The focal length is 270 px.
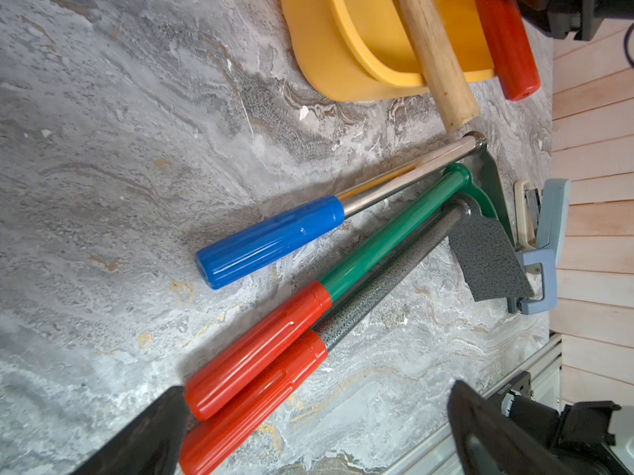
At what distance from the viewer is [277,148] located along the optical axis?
0.207 meters

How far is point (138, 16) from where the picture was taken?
157 millimetres

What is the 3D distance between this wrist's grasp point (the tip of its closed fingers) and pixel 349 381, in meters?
0.174

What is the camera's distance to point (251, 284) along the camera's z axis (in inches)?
7.71

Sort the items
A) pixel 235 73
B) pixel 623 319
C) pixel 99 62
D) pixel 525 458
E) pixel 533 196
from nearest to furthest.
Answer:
pixel 525 458 < pixel 99 62 < pixel 235 73 < pixel 533 196 < pixel 623 319

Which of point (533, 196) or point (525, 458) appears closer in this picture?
point (525, 458)

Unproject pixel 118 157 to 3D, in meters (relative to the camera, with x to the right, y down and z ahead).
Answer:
(-0.112, -0.042, 0.151)

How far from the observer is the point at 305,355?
0.634 feet

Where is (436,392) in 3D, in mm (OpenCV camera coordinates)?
(149, 181, 329)

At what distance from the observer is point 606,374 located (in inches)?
22.16

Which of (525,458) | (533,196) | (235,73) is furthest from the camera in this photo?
(533,196)

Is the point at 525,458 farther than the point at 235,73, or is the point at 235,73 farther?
the point at 235,73

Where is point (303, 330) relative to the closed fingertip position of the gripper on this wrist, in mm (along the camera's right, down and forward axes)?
(-10, 12, 100)

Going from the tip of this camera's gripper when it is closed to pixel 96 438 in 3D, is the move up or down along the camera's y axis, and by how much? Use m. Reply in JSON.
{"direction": "down", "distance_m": 0.052}

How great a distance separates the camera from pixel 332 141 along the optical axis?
237mm

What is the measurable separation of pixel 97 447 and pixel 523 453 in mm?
199

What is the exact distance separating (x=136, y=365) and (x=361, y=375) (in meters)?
0.190

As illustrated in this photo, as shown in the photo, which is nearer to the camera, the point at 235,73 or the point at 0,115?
the point at 0,115

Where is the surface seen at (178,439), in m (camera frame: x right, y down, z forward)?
(-0.046, 0.063, 0.087)

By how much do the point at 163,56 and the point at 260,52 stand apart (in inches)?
2.66

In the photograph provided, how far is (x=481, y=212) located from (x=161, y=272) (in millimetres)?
330

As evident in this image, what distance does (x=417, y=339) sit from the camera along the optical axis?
1.008ft

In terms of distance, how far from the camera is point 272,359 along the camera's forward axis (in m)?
0.179

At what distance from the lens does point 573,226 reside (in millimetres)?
604

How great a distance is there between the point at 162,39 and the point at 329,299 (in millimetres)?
193

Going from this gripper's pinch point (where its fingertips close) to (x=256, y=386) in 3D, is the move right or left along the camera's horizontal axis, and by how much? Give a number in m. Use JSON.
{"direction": "left", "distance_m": 0.040}

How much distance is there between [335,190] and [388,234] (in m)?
0.062
